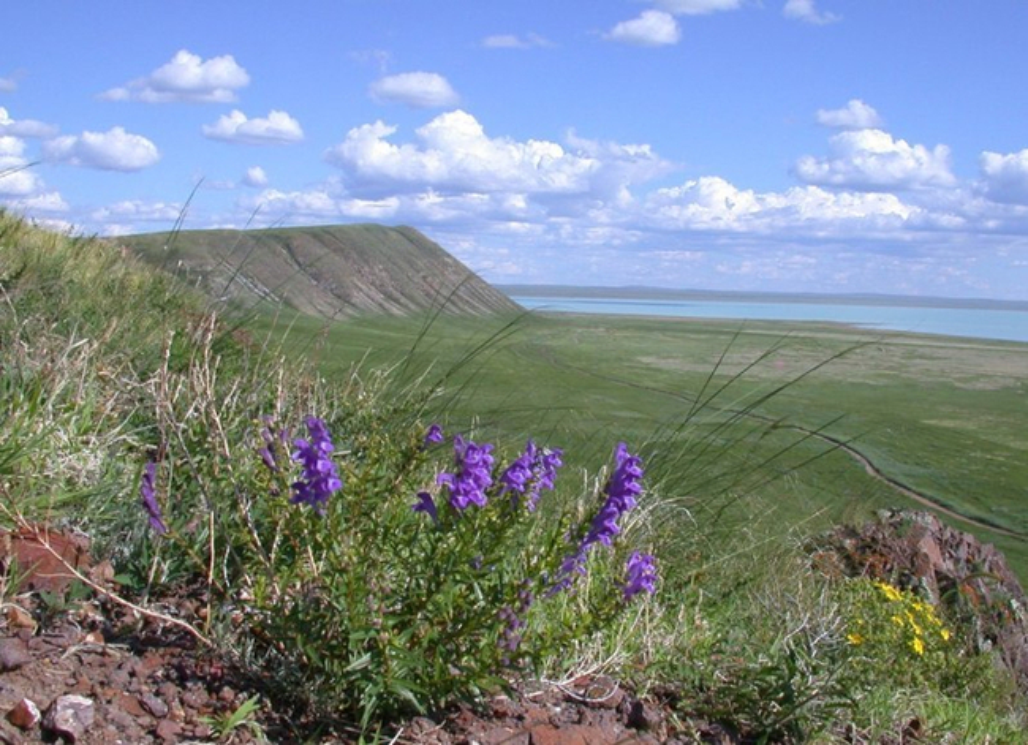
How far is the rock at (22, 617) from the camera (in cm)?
342.6
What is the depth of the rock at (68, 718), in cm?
297.3
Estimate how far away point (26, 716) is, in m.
2.955
